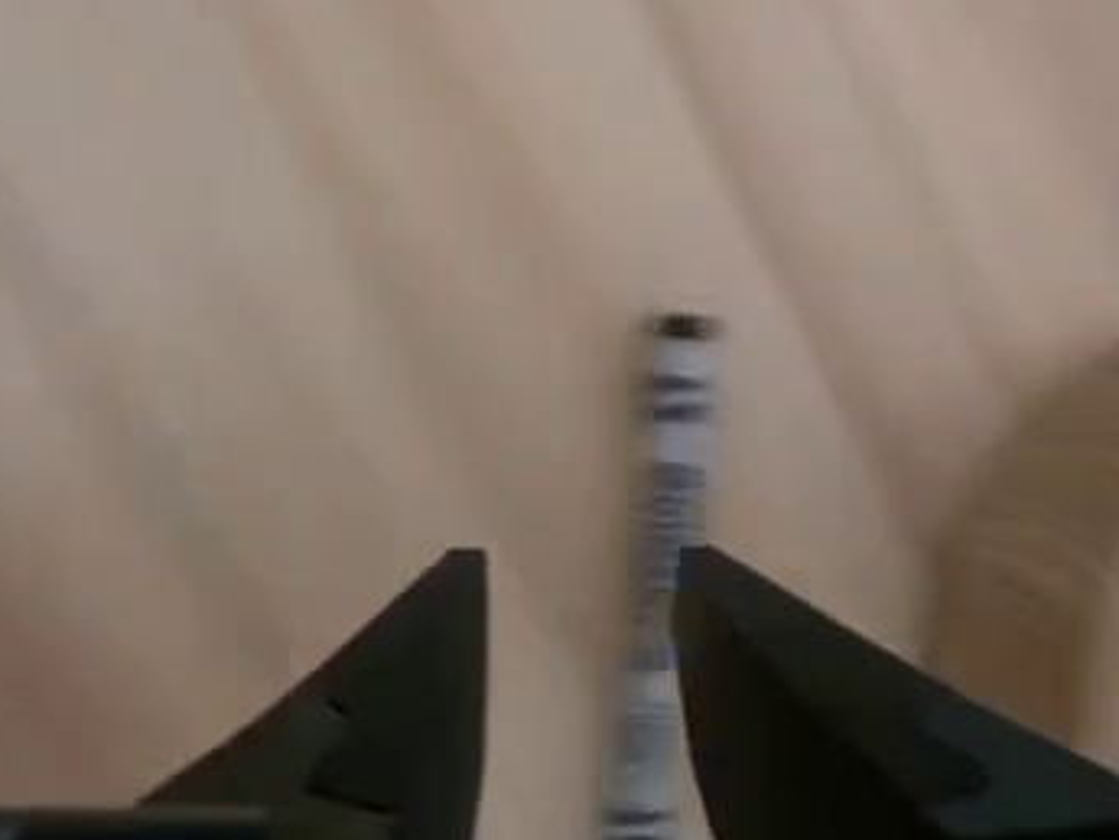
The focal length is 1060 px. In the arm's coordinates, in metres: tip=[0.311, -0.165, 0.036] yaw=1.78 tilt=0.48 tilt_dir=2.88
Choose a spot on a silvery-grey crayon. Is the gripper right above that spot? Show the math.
Silvery-grey crayon: pixel (668, 463)
Where the gripper would land: (499, 551)
Offset right in the picture ≈ 0.026 m
Offset up in the picture ≈ 0.013 m
Picture right, in the arm's axes = (cos(yaw), sin(yaw)) = (cos(1.78), sin(1.78)) = (-0.208, 0.978)
Picture up, in the arm's axes = (-sin(yaw), cos(yaw)) = (-0.978, -0.208)
Move = offset right × picture right + offset up × picture up = 0.026 × (-0.208, 0.978) + 0.013 × (-0.978, -0.208) = (-0.018, 0.023) m
Goal = tip + move = (0.311, -0.165) + (-0.018, 0.023) = (0.293, -0.142) m
Distance to move = √((-0.018)² + 0.023²) = 0.029 m
Lined up (within 0.02 m)? 0.029 ≥ 0.02, so no
